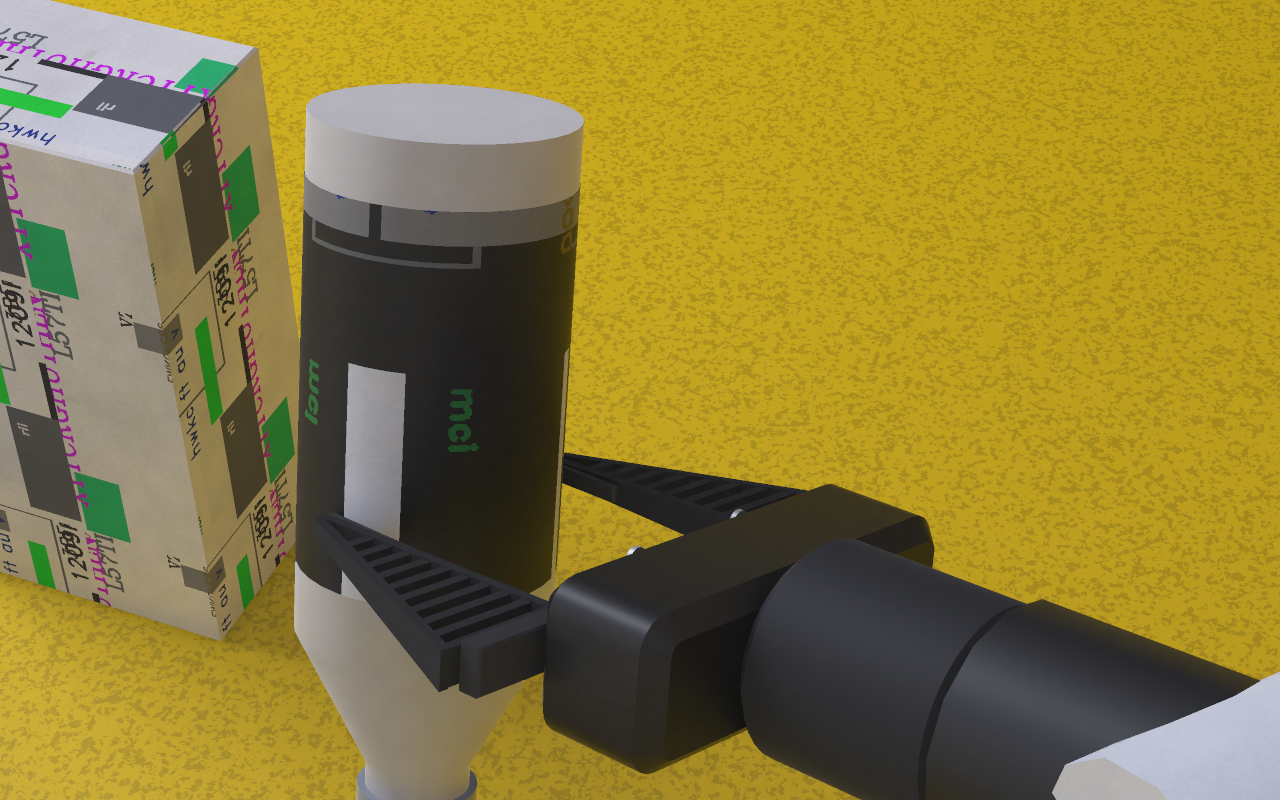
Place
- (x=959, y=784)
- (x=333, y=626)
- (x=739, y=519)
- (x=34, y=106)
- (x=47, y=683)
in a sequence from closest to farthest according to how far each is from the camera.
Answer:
(x=959, y=784)
(x=739, y=519)
(x=333, y=626)
(x=34, y=106)
(x=47, y=683)

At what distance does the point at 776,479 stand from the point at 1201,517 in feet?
0.438

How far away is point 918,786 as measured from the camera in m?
0.464

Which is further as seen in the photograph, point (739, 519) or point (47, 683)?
point (47, 683)

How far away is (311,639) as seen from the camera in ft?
1.874

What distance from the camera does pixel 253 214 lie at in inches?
26.62

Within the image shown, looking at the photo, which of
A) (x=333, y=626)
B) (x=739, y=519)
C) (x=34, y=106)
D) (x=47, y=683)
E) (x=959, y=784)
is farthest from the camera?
(x=47, y=683)

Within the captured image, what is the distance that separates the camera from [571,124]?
0.547m

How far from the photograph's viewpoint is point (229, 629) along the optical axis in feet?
2.384

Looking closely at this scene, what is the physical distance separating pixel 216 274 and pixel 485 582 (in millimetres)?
184

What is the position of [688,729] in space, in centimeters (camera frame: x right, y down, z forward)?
(1.0, 6.6, 48.4)

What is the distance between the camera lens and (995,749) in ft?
1.471

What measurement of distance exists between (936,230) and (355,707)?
37.0 cm

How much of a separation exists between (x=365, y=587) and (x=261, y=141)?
0.191 m

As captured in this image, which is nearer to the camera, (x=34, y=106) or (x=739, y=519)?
(x=739, y=519)

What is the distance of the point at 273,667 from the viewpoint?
2.348ft

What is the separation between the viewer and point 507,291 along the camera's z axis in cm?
53.6

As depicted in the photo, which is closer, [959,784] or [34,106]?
[959,784]

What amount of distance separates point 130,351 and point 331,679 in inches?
5.17

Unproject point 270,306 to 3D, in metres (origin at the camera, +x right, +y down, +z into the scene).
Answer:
(-0.107, -0.027, 0.700)

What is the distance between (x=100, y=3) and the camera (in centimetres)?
99.9

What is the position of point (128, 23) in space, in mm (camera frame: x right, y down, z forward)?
(-140, -103, 665)

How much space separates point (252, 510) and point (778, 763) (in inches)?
6.83
